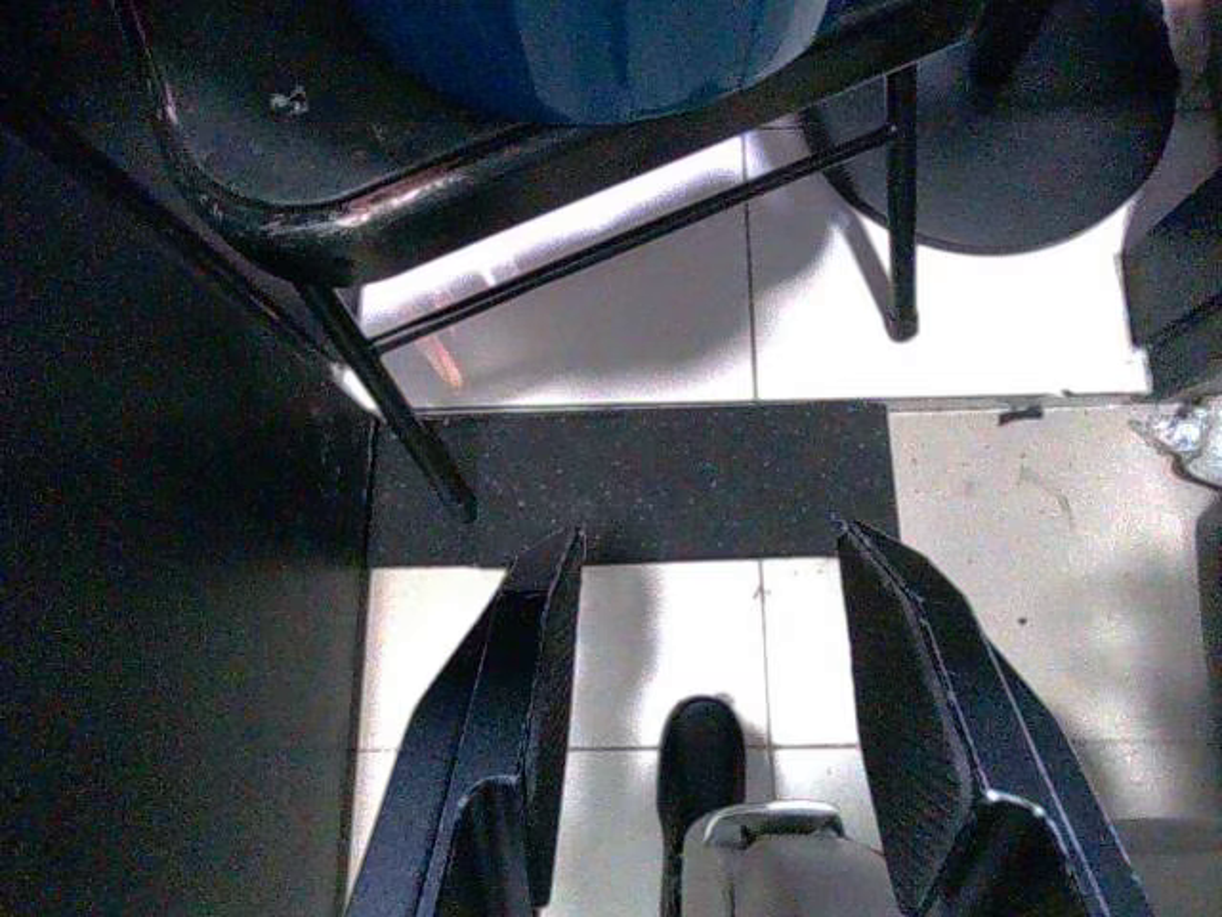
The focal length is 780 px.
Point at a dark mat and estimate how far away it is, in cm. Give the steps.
Location: (631, 480)
Edge pixels: (378, 494), (890, 477)
Size in the image = sqrt((890 - 378)^2 + (494 - 477)^2) = 512 px
True size ≈ 43.9 cm
Distance = focal length * true size / size in the image = 780 * 43.9 / 512 = 66.9 cm
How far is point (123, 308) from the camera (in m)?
0.374
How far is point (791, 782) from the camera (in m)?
0.626
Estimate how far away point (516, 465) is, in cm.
66.6
